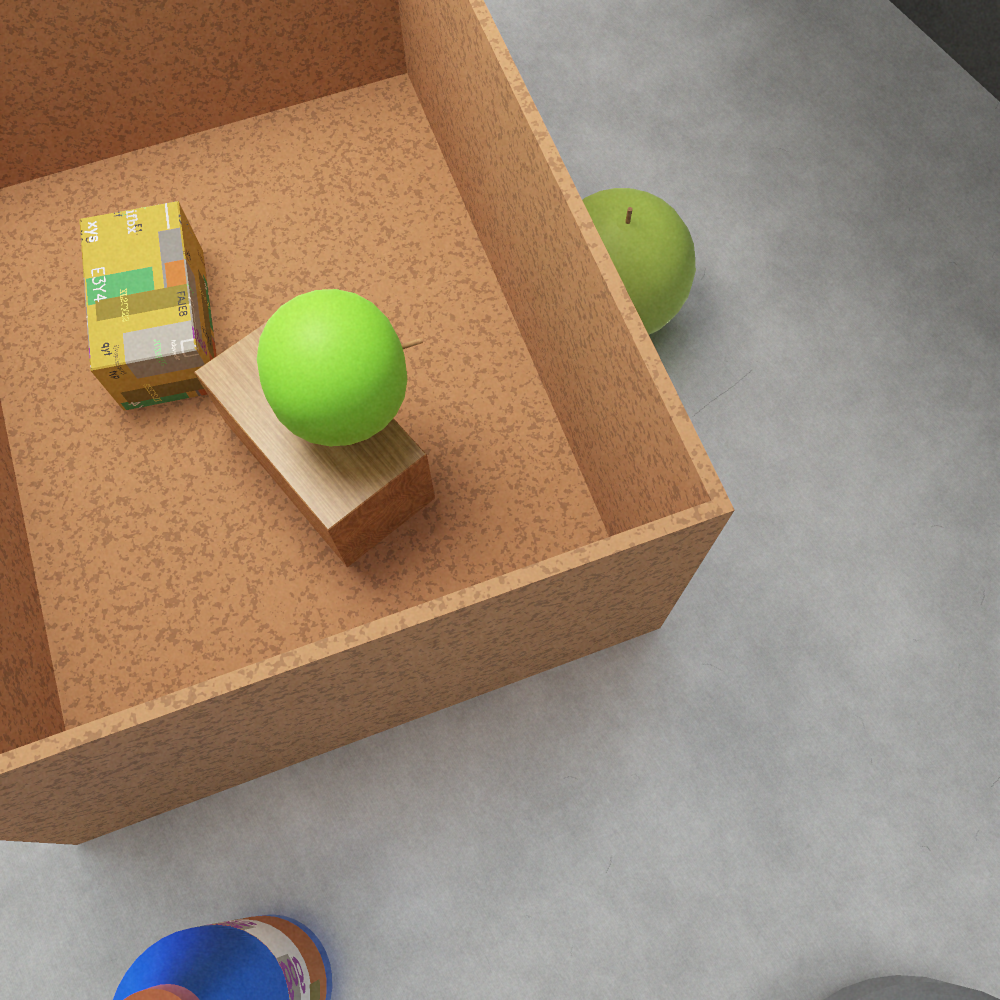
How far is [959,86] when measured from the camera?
2.007 ft

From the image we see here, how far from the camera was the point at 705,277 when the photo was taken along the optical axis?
560 mm

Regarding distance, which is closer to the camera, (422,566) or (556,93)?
(422,566)

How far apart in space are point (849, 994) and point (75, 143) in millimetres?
614

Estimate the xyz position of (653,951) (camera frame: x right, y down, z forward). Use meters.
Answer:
(0.070, 0.204, 0.429)

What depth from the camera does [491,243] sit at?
53.8 centimetres

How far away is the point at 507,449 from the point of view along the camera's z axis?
1.696ft

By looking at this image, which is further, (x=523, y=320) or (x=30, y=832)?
(x=523, y=320)

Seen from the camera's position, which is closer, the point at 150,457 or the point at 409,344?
the point at 409,344

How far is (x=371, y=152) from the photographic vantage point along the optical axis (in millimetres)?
592

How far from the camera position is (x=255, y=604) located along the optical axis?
19.14 inches

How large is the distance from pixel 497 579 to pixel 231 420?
220 mm

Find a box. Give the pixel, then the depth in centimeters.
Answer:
(146, 304), 49.8 centimeters

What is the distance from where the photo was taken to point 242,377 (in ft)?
1.538

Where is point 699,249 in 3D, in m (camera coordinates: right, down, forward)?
(0.120, -0.150, 0.567)

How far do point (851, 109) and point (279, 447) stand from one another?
42.7 cm

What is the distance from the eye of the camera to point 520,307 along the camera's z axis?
0.520 meters

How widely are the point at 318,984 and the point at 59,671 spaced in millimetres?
202
